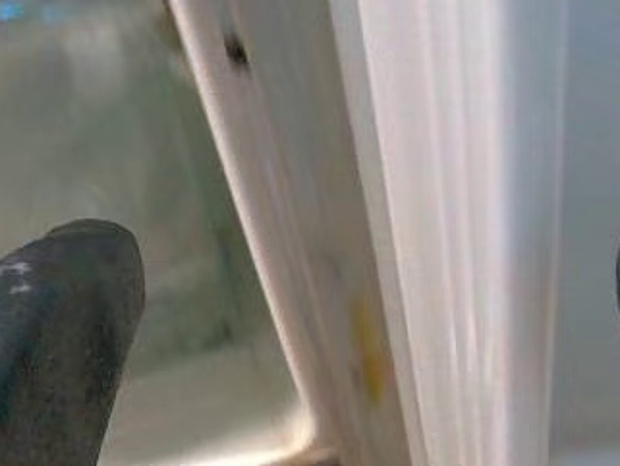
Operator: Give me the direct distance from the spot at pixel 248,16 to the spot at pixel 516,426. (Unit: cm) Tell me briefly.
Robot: Around 11.5 centimetres, point to point.
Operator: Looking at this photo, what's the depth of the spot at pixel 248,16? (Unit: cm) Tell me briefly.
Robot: Estimated at 19.1 centimetres.
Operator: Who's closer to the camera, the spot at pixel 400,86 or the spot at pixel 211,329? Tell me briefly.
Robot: Closer: the spot at pixel 400,86
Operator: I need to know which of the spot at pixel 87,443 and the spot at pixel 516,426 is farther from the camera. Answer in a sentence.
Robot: The spot at pixel 516,426 is further away.
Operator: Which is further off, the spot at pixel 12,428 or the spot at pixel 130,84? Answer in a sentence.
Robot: The more distant is the spot at pixel 130,84.
